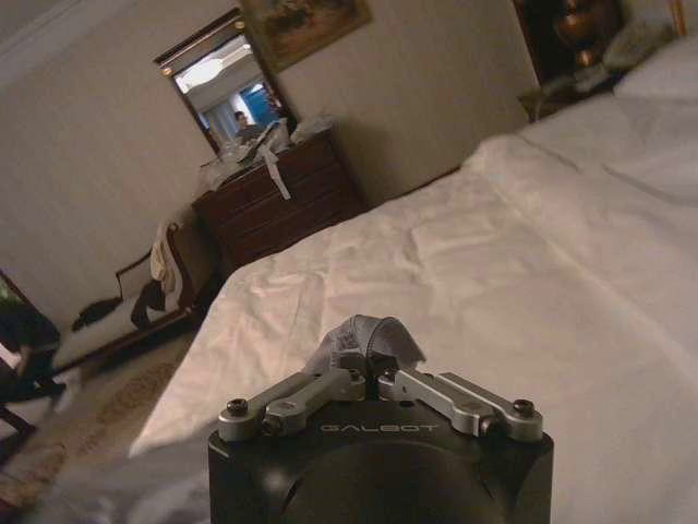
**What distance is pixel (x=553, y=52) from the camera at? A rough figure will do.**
304cm.

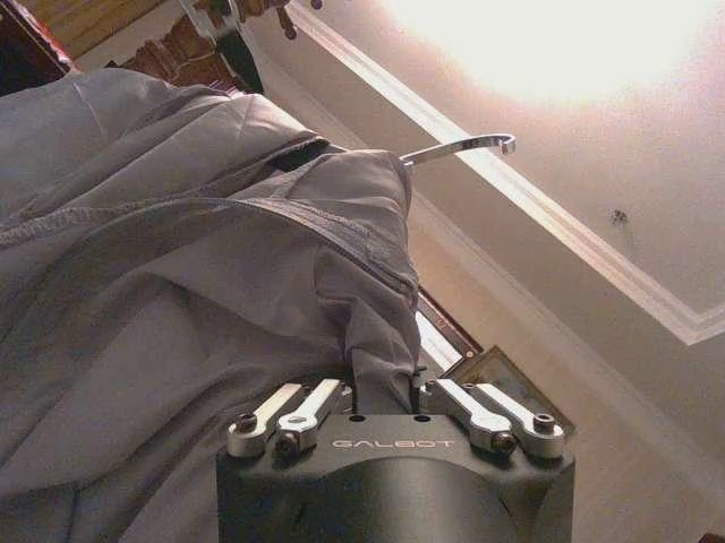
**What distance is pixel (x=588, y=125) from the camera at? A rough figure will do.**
218cm.

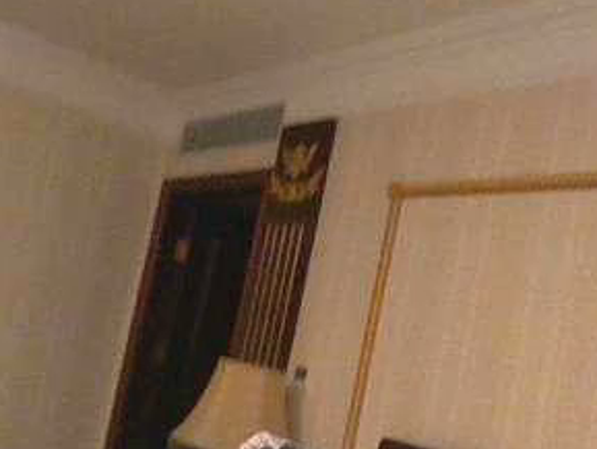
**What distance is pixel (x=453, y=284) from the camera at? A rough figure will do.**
248cm.

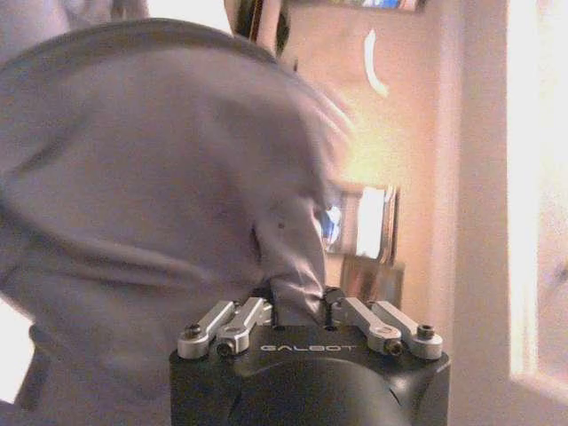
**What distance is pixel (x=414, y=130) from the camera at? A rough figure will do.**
327cm.

